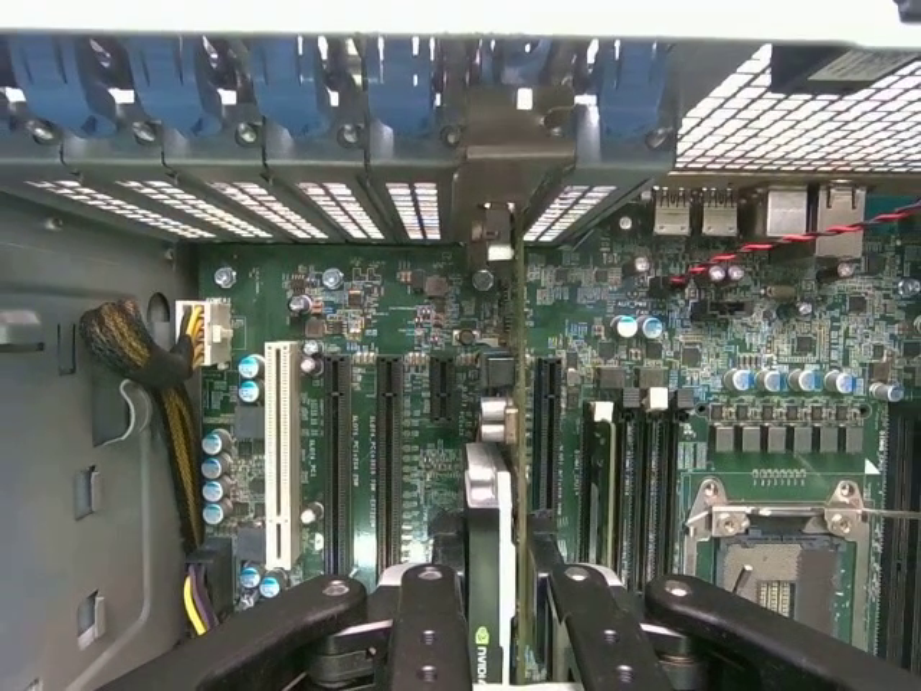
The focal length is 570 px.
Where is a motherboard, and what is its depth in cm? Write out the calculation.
Pixel: (708, 406)
Edge pixels: (202, 388), (887, 435)
Span in the image = √((887 - 202)² + (435 - 388)²) = 687 px
Real span ≈ 27.7 cm
Depth = focal length × real span / span in the image = 570 × 27.7 / 687 = 23.0 cm
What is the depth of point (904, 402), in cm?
22.5
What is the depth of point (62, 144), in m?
0.11
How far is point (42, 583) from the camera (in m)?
0.15
